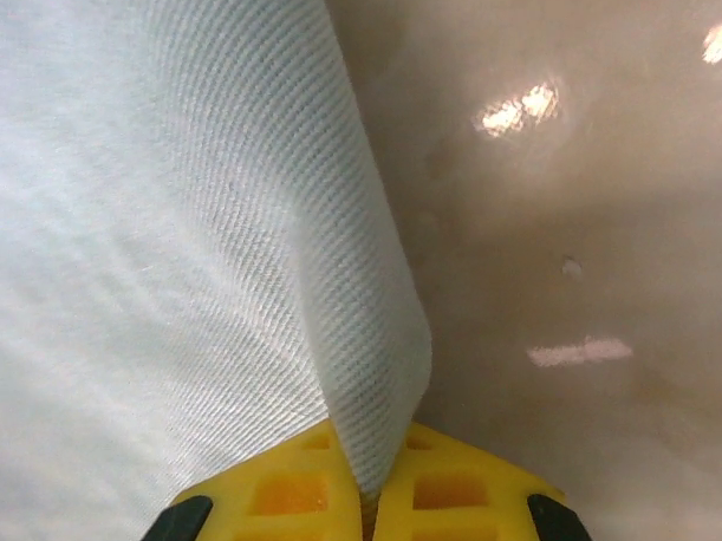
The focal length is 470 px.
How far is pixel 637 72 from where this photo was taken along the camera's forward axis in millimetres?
82

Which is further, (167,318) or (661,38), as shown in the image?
(167,318)

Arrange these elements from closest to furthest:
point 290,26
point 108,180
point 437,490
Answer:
1. point 437,490
2. point 290,26
3. point 108,180

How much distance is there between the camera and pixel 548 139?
0.091m

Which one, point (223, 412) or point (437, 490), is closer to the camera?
point (437, 490)

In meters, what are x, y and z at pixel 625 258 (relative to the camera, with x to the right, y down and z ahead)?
(0.053, -0.003, 0.093)

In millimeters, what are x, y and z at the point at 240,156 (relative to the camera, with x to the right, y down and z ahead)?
(-27, -26, 104)

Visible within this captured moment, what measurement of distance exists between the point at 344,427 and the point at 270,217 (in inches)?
2.03

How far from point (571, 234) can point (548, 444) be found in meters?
0.055

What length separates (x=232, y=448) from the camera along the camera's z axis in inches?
5.79

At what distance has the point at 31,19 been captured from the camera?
0.119 metres

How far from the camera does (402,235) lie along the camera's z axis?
0.112m

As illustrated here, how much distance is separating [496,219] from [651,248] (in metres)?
0.030

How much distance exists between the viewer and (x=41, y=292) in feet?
0.525

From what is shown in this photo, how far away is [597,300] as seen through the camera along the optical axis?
0.099 m

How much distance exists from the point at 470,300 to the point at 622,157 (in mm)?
43

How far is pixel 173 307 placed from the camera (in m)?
0.139

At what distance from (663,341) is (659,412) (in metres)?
0.018

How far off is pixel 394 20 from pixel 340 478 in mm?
87

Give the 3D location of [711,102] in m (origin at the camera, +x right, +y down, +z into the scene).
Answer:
(0.060, -0.029, 0.079)

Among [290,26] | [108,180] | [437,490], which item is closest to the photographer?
[437,490]

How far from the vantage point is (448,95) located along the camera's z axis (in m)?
0.096
